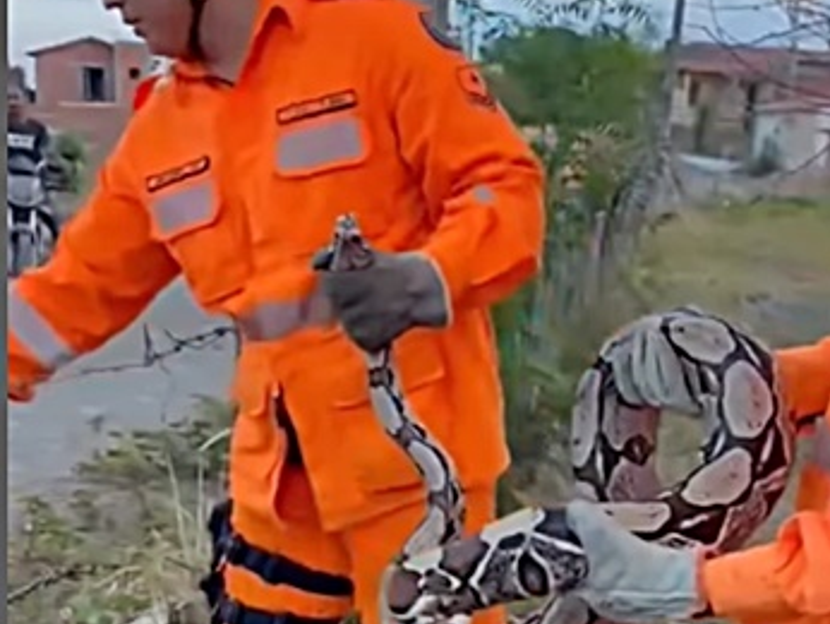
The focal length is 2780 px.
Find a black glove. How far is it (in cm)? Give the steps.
Position in the image: (387, 298)
Opposite edges: (332, 306), (444, 291)
Span in pixels = √((444 − 332)² + (306 − 291)²) = 113 px
True span ≈ 15.0 cm
Distance from the camera = focal length × true span ÷ span in pixels = 2780 × 15.0 ÷ 113 = 369.0 cm
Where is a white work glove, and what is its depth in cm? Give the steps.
Position in the image: (634, 572)
Opposite edges: (567, 519), (699, 615)
Span in pixels = √((699 − 567)² + (615 − 519)²) = 163 px
True span ≈ 19.5 cm
Distance from the camera = focal length × true span ÷ span in pixels = 2780 × 19.5 ÷ 163 = 332.6 cm
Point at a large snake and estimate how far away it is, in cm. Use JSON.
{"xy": [600, 476], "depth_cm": 368.1}
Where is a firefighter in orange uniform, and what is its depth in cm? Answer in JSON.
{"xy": [305, 406], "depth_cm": 393.0}
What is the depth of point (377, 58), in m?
3.822
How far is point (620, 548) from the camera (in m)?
3.333
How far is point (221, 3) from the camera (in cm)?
380.9
